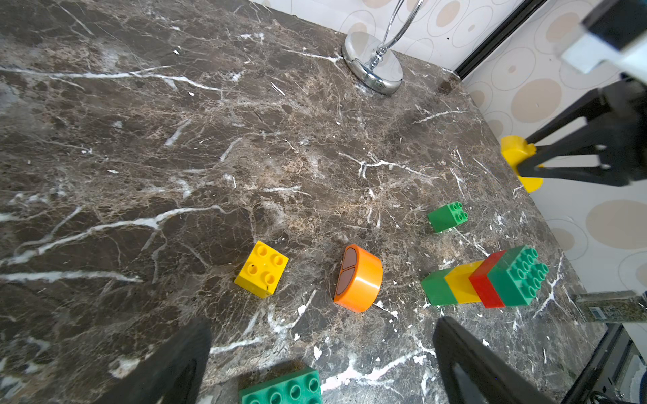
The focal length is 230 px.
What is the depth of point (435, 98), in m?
0.562
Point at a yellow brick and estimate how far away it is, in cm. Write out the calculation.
Location: (259, 276)
Opposite edges: (246, 261), (279, 280)
Span in the image = √((279 − 246)² + (280 − 261)²) = 38 px
Real span ≈ 3.1 cm
Depth = focal length × real span / span in the image = 230 × 3.1 / 38 = 18.8 cm
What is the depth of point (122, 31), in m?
0.263
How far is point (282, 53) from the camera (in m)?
0.374
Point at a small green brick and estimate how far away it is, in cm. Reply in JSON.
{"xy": [295, 388], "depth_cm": 18.2}
